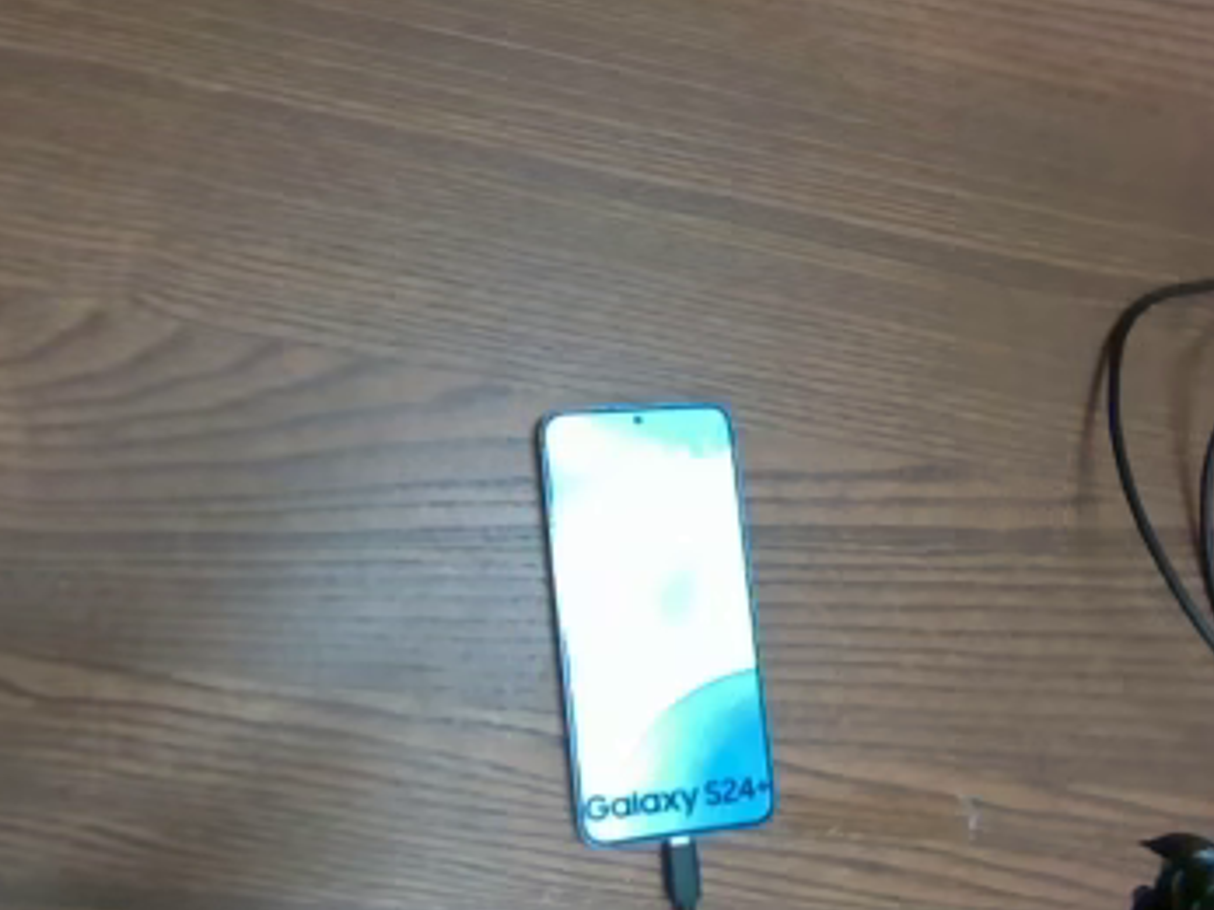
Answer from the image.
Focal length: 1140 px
Prompt: How big is the phone at (634, 460) along its longest side (mm)? Number only.
Response: 157

Prompt: the phone at (634, 460) how wide
In mm, please. Number only.
Response: 75

Prompt: distance camera the phone at (634, 460)
In mm, please. Number only.
Response: 421

